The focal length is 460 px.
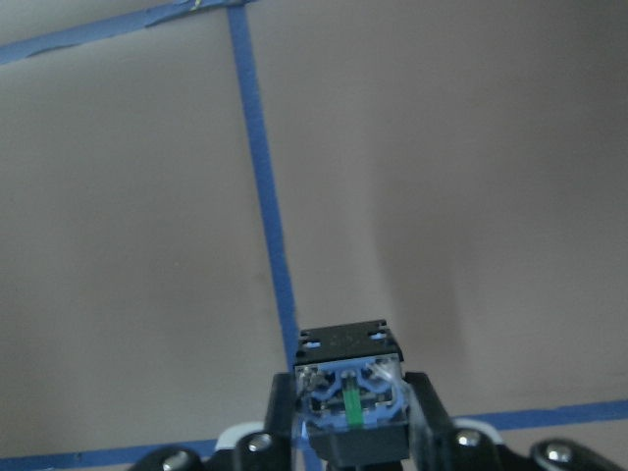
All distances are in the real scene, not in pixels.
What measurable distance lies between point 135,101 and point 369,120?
125 mm

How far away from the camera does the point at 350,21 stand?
0.225 m

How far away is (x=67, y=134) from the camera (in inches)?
9.87

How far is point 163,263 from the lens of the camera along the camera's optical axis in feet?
0.816

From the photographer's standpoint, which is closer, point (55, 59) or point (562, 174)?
point (562, 174)

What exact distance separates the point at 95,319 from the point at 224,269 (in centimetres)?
8.2

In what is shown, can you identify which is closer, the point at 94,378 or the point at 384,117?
the point at 384,117

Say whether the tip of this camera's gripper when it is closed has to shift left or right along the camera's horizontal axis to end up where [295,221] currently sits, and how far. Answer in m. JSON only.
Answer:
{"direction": "left", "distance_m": 0.022}

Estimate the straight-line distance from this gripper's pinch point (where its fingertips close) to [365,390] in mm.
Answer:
34

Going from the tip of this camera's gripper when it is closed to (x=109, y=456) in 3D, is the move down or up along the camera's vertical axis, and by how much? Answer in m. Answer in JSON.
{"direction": "down", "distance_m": 0.069}

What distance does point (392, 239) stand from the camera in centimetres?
23.1

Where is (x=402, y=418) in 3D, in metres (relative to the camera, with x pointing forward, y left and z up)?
(0.132, -0.025, -0.052)

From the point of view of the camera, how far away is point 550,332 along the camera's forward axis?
0.224m

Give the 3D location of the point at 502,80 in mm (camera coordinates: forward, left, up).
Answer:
(218, -90, 75)

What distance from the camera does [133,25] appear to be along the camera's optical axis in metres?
0.241

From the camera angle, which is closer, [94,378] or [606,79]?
[606,79]

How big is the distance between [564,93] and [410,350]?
14.5cm

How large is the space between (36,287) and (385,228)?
200mm

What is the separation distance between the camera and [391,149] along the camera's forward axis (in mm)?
227

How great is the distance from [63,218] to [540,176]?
25.3 cm

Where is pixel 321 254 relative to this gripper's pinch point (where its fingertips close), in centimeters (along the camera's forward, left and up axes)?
(7.6, 0.9, 4.9)

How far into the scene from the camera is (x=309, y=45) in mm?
229

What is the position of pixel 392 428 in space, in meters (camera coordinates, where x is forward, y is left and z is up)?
(0.131, -0.022, -0.055)

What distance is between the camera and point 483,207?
0.734ft

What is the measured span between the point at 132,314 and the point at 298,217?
0.356 feet
